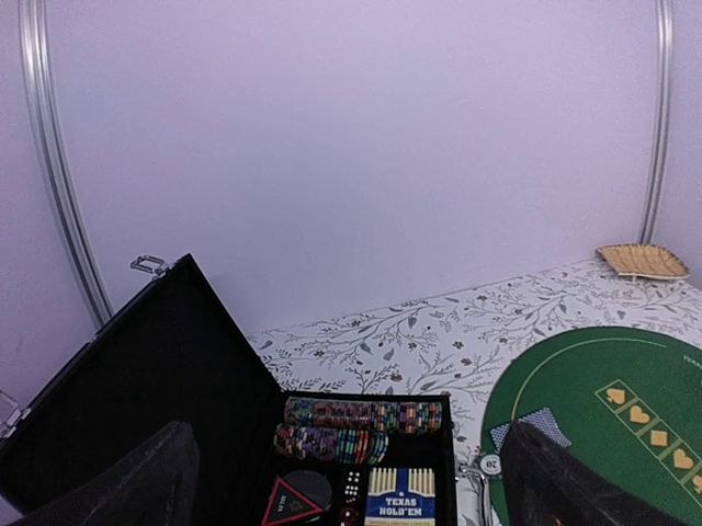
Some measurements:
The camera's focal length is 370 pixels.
Question: How far does the TCP still need to travel forward to reach the level of the case near 132,396? No need to be exact.
Answer: 12 cm

Question: To center the gripper on the case near 132,396, go left or right?
Answer: left

